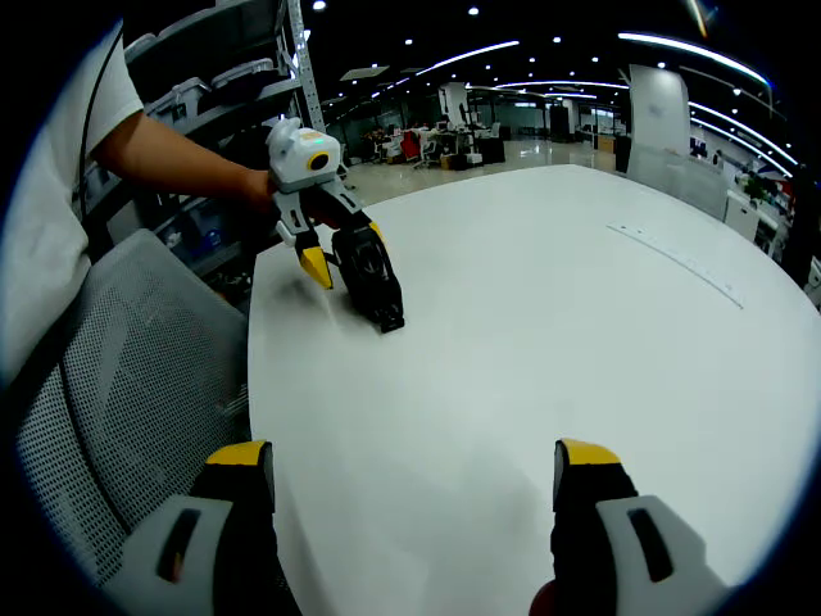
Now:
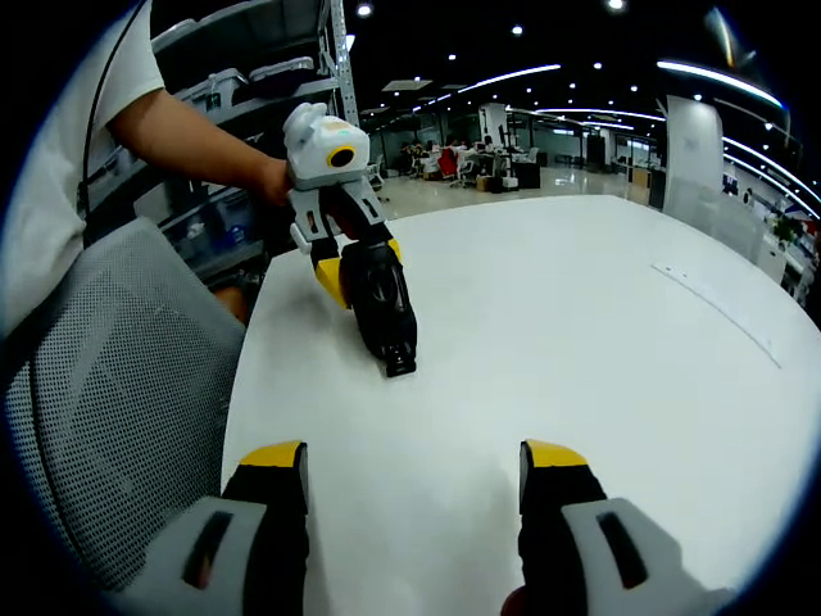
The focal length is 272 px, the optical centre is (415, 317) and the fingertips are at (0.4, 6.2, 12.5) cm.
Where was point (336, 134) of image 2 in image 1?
[313, 142]
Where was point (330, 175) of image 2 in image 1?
[310, 177]
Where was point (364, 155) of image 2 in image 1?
[337, 158]
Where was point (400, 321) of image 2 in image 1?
[387, 288]
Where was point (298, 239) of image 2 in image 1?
[284, 233]
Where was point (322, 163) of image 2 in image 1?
[303, 168]
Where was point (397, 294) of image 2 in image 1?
[382, 266]
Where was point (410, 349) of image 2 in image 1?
[397, 309]
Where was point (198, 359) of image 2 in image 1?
[208, 352]
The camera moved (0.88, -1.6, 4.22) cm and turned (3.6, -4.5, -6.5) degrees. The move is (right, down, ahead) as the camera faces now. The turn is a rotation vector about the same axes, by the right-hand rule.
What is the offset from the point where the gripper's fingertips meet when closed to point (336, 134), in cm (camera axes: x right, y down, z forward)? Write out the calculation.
Same point in image 1: (313, 142)
Lens distortion: too large to triangulate
Depth ≈ 19.4 cm
Right of the camera ≈ -7.0 cm
Down from the camera ≈ -16.2 cm
Offset = (right, down, depth) − fingertips = (-7.0, -16.2, 19.4) − (0.4, 6.2, 12.5) = (-7.4, -22.4, 6.9) cm
Is that point where the fingertips would close? no
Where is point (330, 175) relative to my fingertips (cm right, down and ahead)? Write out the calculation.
Same point in image 1: (310, 177)
Lens distortion: too large to triangulate
Depth ≈ 22.7 cm
Right of the camera ≈ -8.2 cm
Down from the camera ≈ -13.7 cm
Offset = (right, down, depth) − fingertips = (-8.2, -13.7, 22.7) − (0.4, 6.2, 12.5) = (-8.6, -19.9, 10.2) cm
Is that point where the fingertips would close? no
